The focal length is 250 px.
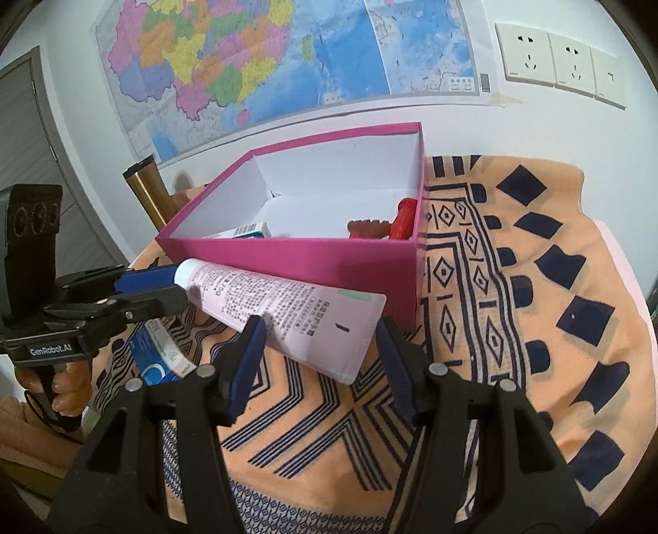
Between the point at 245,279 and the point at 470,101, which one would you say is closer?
the point at 245,279

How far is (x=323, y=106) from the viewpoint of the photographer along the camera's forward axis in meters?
0.350

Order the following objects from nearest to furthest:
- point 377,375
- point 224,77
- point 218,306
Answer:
point 218,306 → point 377,375 → point 224,77

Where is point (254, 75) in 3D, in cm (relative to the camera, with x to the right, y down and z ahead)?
(-11.1, -31.5, 34.4)

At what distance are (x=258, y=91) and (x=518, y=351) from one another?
504 millimetres

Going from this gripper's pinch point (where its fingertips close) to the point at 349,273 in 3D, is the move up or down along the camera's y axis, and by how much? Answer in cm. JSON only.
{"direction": "up", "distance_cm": 2.6}

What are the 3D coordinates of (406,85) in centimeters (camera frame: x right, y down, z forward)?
(12.3, -24.2, 28.0)

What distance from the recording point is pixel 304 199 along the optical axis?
424mm

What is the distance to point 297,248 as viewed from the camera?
0.173 m

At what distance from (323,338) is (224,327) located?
196 millimetres

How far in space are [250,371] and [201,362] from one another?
196mm

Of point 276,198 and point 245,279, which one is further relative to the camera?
point 276,198

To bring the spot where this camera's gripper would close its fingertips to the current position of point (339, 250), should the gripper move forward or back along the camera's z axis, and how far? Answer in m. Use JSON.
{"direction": "forward", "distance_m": 0.031}

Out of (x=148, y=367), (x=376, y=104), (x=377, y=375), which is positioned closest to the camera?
(x=377, y=375)

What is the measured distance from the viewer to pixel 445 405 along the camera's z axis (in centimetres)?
5.7

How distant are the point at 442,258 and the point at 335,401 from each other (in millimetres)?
182

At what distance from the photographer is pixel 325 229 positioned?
0.347m

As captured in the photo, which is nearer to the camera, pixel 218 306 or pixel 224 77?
pixel 218 306

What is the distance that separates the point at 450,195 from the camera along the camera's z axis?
1.077ft

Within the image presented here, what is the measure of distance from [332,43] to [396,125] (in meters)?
0.161

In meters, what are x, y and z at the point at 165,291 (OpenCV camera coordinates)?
(-0.090, 0.019, 0.128)

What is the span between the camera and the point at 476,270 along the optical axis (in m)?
0.221

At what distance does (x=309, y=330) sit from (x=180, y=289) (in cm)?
8.1

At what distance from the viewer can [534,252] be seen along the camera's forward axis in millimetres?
206

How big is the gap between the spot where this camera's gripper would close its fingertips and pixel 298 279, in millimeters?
76

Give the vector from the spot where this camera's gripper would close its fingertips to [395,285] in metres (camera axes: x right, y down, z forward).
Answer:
(0.050, -0.018, 0.037)

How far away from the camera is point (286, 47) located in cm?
29.3
